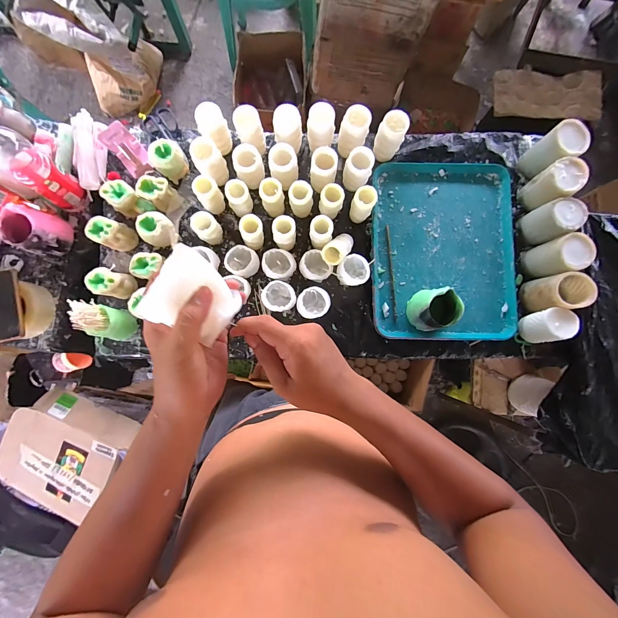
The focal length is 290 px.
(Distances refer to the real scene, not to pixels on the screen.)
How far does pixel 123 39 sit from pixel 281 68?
2.067ft

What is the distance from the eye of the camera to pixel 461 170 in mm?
745

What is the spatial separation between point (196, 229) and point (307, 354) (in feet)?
1.543

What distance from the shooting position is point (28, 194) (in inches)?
27.76

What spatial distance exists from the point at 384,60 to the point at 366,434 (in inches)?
51.99

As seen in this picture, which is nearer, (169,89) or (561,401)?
(561,401)

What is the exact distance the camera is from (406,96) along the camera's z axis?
138.5cm

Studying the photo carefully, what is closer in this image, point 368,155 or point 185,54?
point 368,155

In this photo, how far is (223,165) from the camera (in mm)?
694

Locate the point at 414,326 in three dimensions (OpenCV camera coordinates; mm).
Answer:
(255, 41, 712)

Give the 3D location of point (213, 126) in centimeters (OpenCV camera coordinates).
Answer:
(-21.2, -40.3, 64.8)

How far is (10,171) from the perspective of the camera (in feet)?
1.980

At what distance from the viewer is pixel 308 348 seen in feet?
0.945

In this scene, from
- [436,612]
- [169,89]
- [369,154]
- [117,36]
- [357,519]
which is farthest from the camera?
[169,89]

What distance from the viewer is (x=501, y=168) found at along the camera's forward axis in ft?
2.381

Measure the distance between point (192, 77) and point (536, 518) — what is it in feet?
6.638

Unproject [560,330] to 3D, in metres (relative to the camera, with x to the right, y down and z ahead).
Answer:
(0.530, 0.044, 0.619)

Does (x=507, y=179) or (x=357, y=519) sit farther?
(x=507, y=179)

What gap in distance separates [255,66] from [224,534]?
1.670 m

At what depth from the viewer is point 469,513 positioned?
0.331 m

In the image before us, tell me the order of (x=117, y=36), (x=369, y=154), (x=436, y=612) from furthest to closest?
1. (x=117, y=36)
2. (x=369, y=154)
3. (x=436, y=612)

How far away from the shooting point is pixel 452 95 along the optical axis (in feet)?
4.263

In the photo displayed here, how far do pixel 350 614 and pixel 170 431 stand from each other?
201 millimetres
